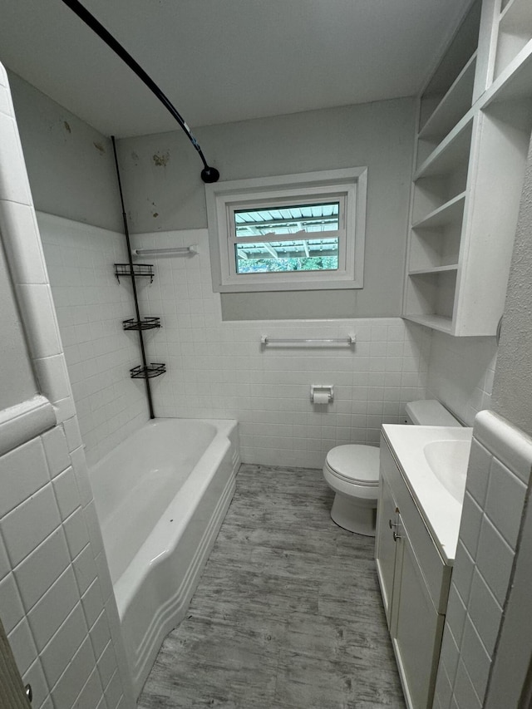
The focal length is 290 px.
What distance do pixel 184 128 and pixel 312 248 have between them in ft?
3.31

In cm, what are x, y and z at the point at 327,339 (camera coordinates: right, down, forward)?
(44, -11, 201)

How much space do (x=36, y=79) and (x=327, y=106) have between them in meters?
1.54

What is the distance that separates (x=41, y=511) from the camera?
0.62m

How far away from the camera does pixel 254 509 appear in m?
1.89

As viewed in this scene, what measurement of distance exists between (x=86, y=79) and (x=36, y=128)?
35 centimetres

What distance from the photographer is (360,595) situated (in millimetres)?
1353

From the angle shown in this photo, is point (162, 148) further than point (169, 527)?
Yes

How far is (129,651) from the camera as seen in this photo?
3.25 feet

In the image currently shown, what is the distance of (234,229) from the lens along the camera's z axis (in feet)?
6.74

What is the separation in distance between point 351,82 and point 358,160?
1.20 ft

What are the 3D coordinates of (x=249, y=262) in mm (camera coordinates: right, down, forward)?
(-119, -675, 2088)

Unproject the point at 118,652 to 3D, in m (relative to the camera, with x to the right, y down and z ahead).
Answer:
(-0.44, 0.90, 0.86)

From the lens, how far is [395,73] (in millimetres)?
1473

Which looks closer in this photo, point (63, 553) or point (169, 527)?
point (63, 553)

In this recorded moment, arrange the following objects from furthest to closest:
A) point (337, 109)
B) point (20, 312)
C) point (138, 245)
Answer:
point (138, 245)
point (337, 109)
point (20, 312)

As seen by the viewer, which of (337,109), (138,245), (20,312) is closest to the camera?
(20,312)

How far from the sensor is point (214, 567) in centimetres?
151

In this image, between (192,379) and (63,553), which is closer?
(63,553)

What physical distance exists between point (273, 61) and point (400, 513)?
2037 millimetres

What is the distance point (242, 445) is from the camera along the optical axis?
7.62ft

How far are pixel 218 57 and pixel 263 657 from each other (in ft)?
8.57

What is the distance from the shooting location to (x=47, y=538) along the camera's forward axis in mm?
632
